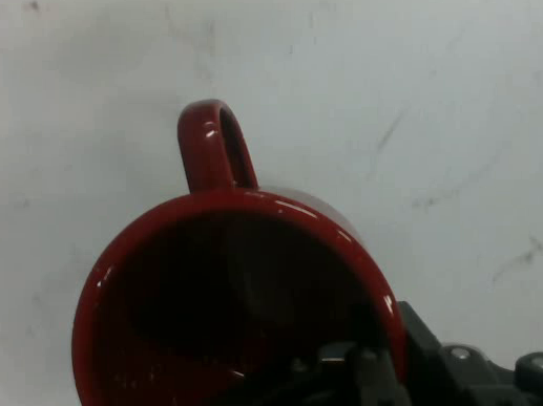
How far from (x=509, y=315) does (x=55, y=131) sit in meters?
0.23

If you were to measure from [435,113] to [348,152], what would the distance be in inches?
1.71

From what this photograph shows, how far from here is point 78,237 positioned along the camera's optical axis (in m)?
0.32

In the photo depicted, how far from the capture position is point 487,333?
0.28 metres

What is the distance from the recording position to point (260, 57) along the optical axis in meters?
0.31

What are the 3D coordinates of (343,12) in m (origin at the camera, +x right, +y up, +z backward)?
(0.035, 0.091, -0.307)

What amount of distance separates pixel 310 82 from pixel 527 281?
0.14 m

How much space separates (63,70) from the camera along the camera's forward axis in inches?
12.88

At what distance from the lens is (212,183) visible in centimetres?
17.8

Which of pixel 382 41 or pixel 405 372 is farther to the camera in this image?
pixel 382 41

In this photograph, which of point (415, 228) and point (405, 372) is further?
point (415, 228)

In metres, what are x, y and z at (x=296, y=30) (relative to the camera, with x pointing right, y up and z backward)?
(0.012, 0.083, -0.310)

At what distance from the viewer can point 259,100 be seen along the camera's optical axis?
310 millimetres

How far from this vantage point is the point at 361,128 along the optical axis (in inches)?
11.83

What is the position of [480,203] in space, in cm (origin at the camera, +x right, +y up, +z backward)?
(9.5, 0.0, -28.8)

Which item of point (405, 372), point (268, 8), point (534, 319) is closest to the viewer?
point (405, 372)

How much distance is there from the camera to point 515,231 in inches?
11.22

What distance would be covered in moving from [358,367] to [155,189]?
201mm

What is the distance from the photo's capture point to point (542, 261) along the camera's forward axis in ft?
0.93

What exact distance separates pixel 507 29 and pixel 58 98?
219 mm

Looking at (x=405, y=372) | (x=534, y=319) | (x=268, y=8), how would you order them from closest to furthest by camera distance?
(x=405, y=372)
(x=534, y=319)
(x=268, y=8)

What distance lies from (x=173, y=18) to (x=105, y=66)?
42 mm

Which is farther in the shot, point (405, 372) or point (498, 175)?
point (498, 175)
